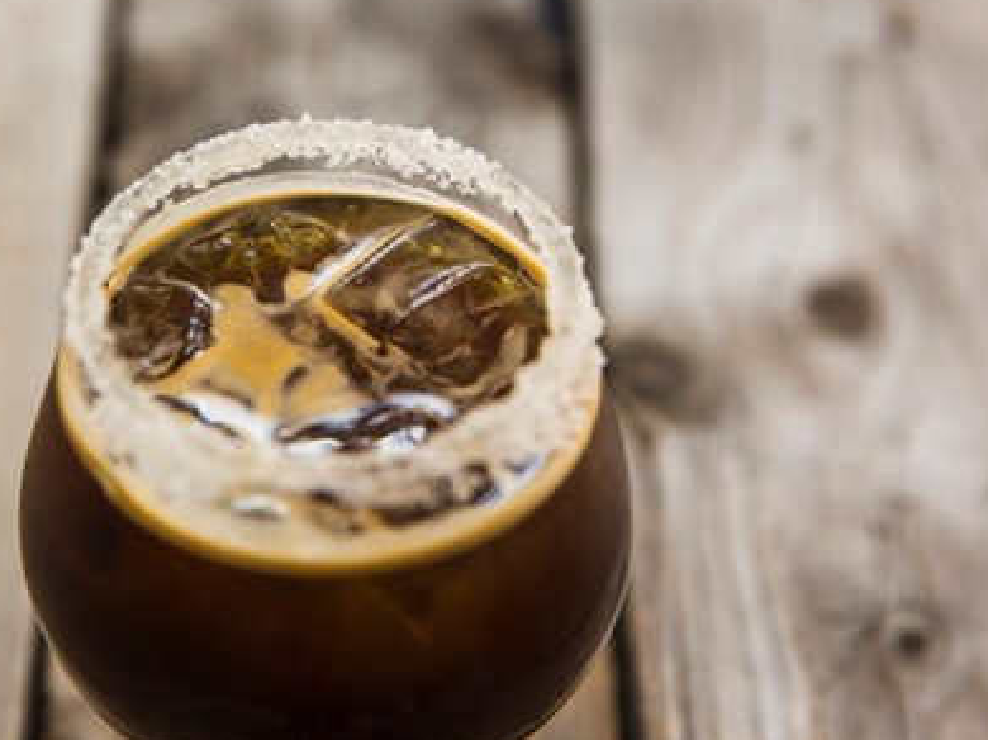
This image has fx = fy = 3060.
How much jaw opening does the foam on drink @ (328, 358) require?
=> 7.5 cm.
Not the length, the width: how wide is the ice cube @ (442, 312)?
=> 3.1 cm.
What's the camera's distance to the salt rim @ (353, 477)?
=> 40.5 cm.
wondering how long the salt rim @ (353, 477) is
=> 7.3 cm.
